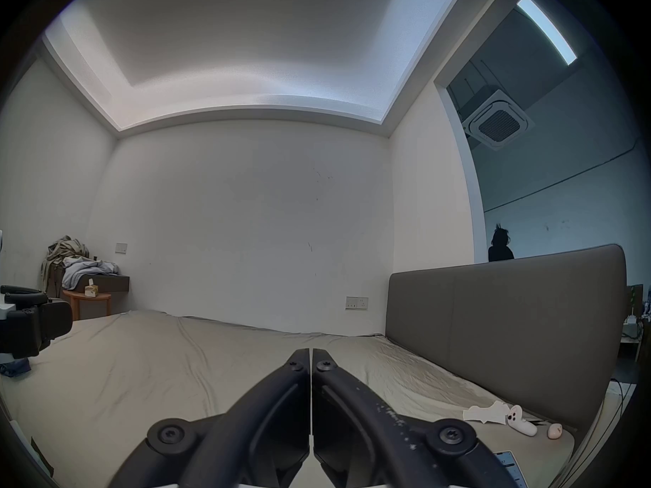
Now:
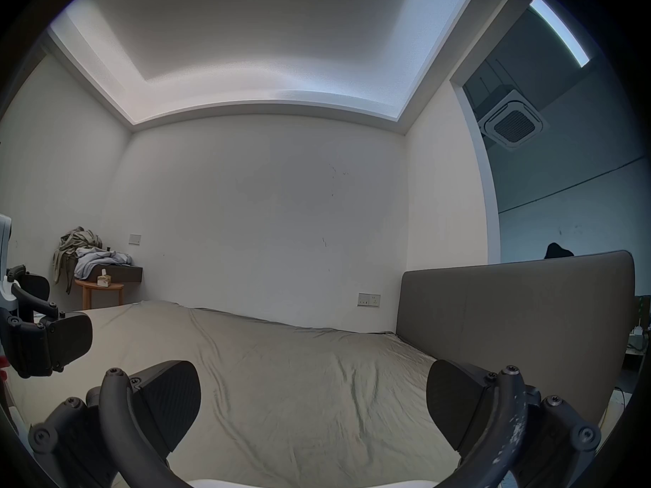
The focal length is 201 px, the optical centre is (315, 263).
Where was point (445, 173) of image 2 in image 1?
[429, 174]
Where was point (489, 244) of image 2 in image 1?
[474, 243]
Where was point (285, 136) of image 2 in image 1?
[269, 141]
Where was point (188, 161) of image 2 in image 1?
[173, 167]
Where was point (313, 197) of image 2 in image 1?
[298, 201]
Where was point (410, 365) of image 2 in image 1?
[401, 367]
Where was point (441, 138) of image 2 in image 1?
[425, 140]
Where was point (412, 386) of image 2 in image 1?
[403, 388]
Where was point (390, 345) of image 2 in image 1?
[380, 347]
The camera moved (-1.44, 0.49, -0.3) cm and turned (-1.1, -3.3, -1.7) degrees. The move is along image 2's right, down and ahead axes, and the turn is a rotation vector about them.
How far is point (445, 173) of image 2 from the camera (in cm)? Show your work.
In image 1: (429, 174)
Lens distortion: too large to triangulate
Depth by eye: about 104.2 cm
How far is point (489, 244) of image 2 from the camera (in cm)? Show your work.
In image 1: (474, 243)
Lens distortion: too large to triangulate
Depth by eye: about 70.3 cm
